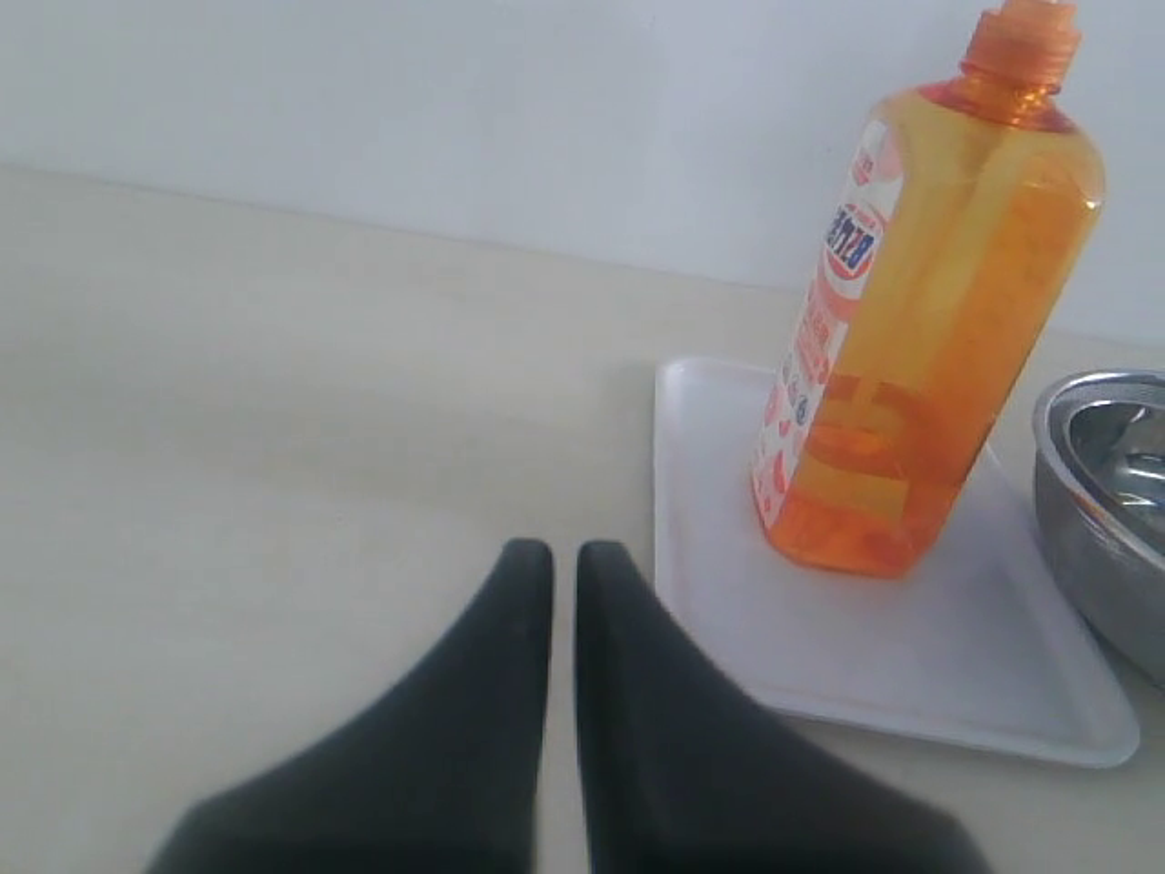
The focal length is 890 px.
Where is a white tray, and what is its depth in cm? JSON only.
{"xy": [969, 654], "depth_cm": 39.1}
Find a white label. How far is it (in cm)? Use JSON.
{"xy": [871, 190], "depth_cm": 34.5}
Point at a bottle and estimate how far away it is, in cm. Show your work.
Location: (969, 210)
Endpoints: (825, 243), (1043, 323)
Size in pixels = √((1043 − 825)² + (323 − 243)²) = 232 px
True size ≈ 8.9 cm
Depth = focal length × true size / size in pixels = 890 × 8.9 / 232 = 34.1 cm
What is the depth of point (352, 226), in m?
0.671
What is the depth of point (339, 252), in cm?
63.1
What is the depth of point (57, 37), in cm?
60.8
